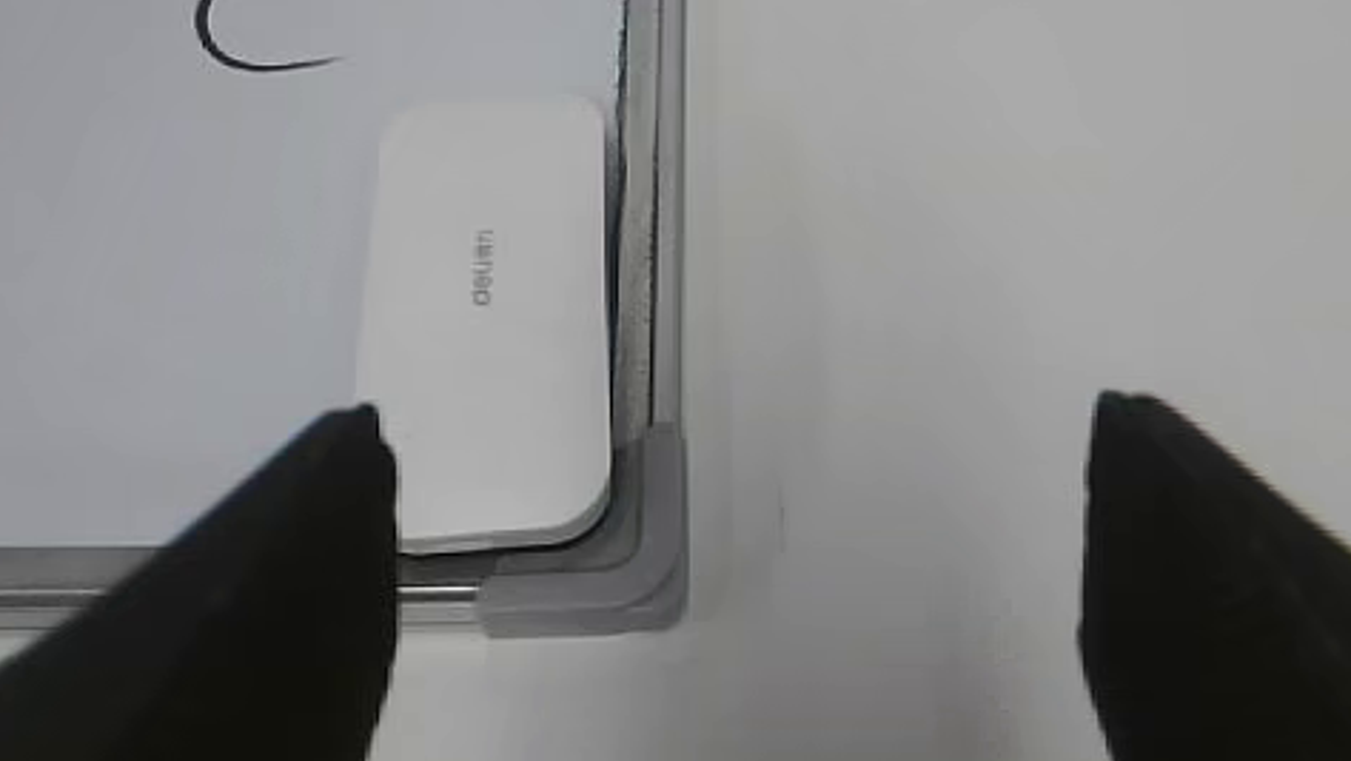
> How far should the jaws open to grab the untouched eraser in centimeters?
6.2 centimetres.
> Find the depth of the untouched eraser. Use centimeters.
34.8 centimetres.
